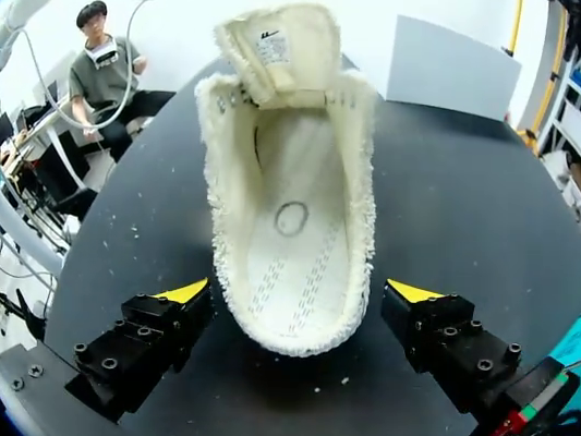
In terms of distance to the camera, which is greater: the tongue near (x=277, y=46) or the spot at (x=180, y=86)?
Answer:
spot at (x=180, y=86)
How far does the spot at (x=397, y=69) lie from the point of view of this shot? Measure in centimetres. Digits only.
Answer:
25.2
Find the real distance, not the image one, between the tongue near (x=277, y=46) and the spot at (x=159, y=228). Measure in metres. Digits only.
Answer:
0.170
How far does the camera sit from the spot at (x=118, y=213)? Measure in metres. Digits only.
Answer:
0.186
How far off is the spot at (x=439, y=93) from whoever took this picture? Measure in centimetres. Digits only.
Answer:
27.1
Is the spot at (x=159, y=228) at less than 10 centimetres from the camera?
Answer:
No
